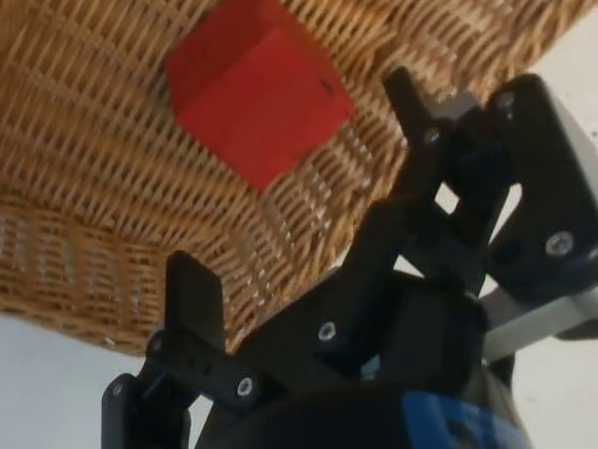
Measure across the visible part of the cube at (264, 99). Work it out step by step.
Actual span ≈ 7.0 cm
Edges: (195, 26), (313, 151)
Span in the image = √((313 - 195)² + (151 - 26)²) = 172 px
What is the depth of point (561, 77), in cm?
35.4
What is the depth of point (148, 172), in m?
0.352
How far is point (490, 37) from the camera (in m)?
0.285
